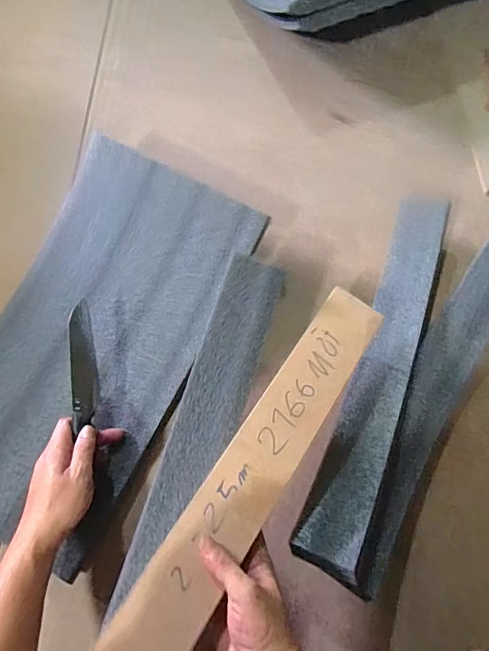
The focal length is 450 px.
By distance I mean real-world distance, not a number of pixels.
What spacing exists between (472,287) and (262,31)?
2.045 ft

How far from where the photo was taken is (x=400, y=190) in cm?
73.8

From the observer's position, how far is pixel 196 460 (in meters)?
0.48

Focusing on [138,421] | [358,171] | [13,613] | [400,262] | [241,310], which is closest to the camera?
[13,613]

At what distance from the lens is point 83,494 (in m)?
0.48

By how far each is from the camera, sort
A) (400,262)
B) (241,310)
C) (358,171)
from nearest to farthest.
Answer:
1. (241,310)
2. (400,262)
3. (358,171)

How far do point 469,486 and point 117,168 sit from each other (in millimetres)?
650

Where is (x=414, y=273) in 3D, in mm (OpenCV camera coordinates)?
(243, -77, 639)

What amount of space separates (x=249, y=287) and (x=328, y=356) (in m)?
0.12

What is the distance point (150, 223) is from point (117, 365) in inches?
7.99

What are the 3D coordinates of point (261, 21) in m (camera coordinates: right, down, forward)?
(0.032, -0.594, 0.843)

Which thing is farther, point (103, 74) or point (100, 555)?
point (103, 74)

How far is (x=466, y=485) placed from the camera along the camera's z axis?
609 mm

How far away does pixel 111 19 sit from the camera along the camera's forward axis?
33.16 inches

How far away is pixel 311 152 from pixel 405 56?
0.939 ft

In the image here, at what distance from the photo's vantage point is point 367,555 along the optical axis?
1.678 ft

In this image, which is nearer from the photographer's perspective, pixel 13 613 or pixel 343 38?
pixel 13 613

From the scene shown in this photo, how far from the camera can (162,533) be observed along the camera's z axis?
45.3 centimetres

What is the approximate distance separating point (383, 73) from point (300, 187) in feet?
0.98

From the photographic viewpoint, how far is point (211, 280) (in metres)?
0.62

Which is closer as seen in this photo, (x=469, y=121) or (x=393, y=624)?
(x=393, y=624)

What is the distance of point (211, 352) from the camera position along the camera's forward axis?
51.4cm

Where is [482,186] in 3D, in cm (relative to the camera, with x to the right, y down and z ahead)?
(39.9, -23.7, 74.6)
